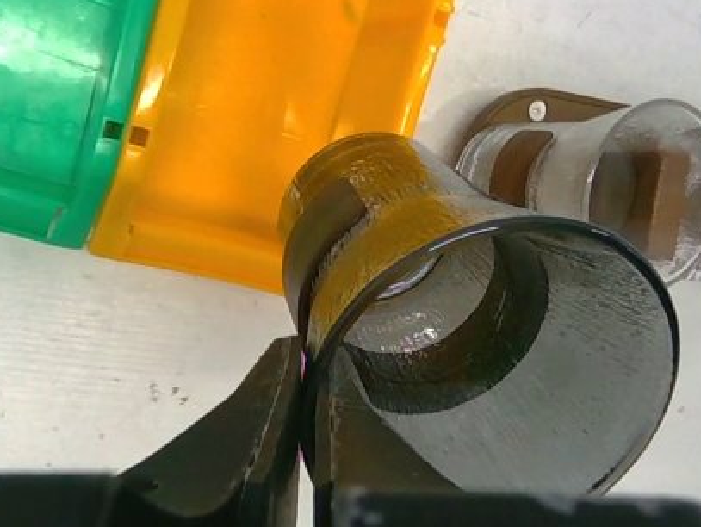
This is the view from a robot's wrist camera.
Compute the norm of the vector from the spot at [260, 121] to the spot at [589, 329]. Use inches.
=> Around 9.1 inches, point to point.
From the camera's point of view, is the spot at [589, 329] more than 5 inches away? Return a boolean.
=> true
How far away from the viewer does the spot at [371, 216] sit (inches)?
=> Somewhere near 6.2 inches.
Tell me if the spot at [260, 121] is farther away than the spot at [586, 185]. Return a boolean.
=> true
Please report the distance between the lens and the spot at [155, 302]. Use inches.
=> Estimated at 13.8 inches.
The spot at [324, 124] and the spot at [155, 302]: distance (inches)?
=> Roughly 5.1 inches in a straight line.
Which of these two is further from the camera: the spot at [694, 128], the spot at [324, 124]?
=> The spot at [324, 124] is the farther one.
